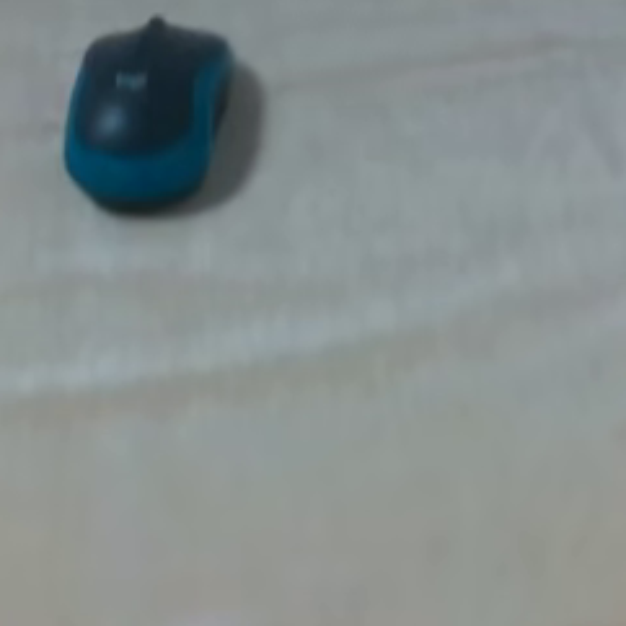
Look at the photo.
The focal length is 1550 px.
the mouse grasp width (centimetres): 5.5
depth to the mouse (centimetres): 55.0
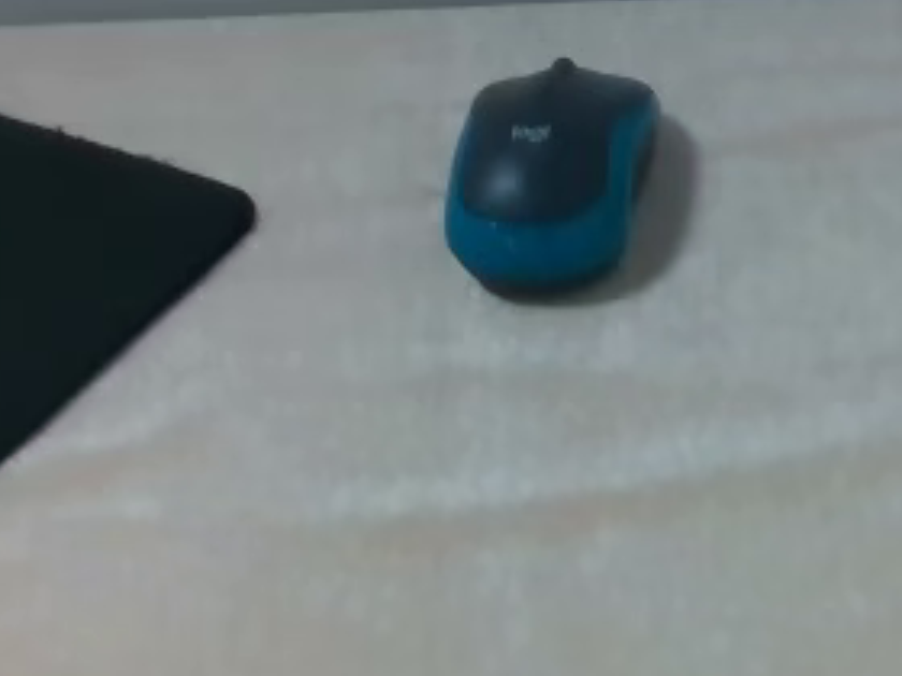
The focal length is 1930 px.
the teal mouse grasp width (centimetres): 5.3
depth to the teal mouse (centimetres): 54.7
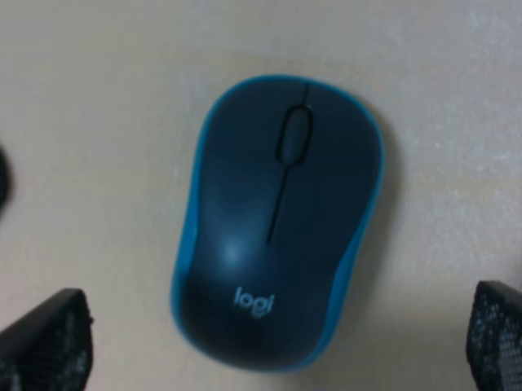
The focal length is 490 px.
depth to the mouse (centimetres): 14.8
